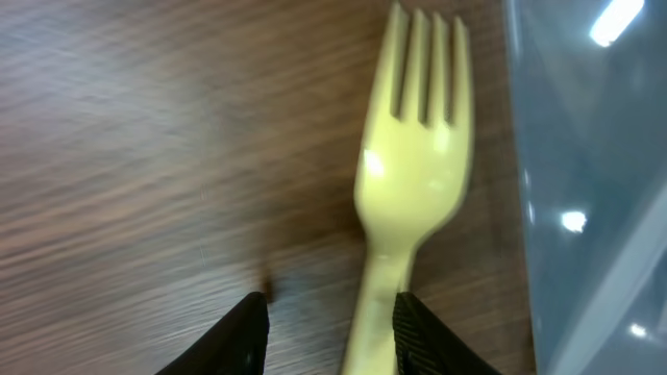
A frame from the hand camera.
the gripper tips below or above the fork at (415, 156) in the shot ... Below.
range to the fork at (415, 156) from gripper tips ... 4.9 centimeters.
